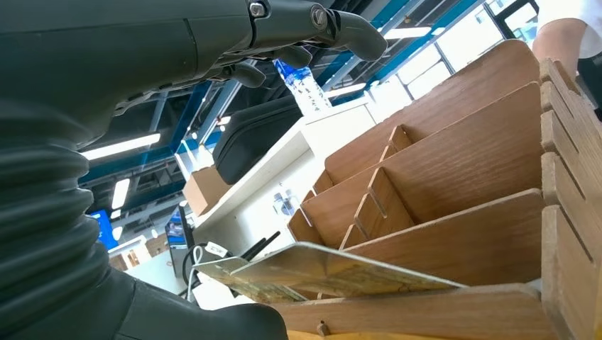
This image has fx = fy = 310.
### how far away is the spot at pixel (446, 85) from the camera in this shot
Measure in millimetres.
209 millimetres

